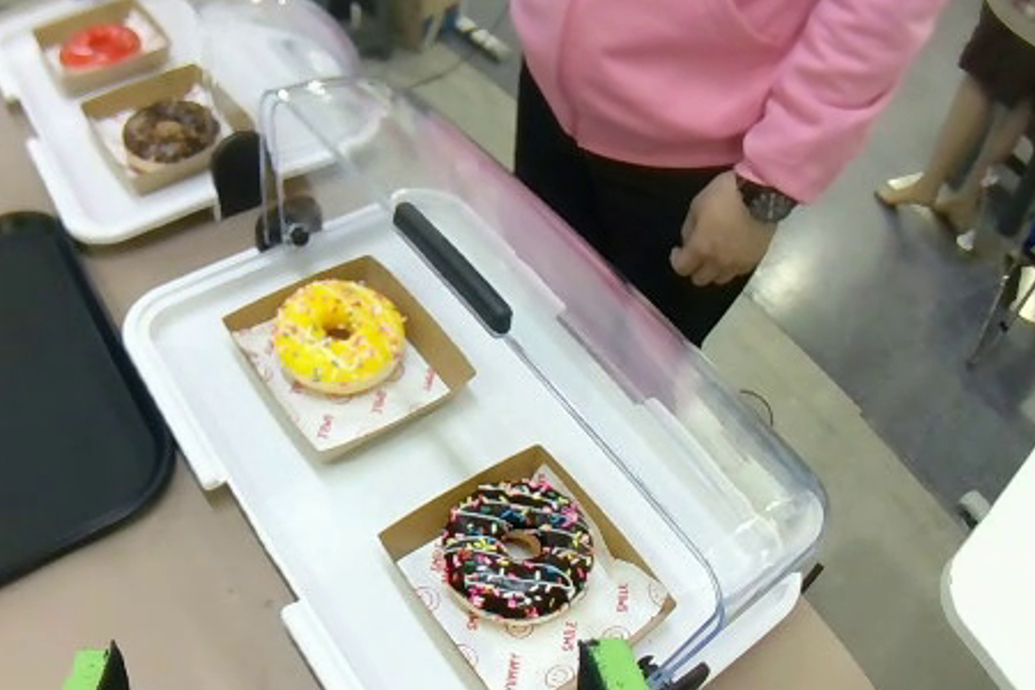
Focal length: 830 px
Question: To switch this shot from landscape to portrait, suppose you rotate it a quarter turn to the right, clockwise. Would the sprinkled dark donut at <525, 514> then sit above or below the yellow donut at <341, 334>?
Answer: below

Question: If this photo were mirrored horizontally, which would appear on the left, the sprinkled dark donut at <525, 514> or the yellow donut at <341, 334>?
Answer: the sprinkled dark donut

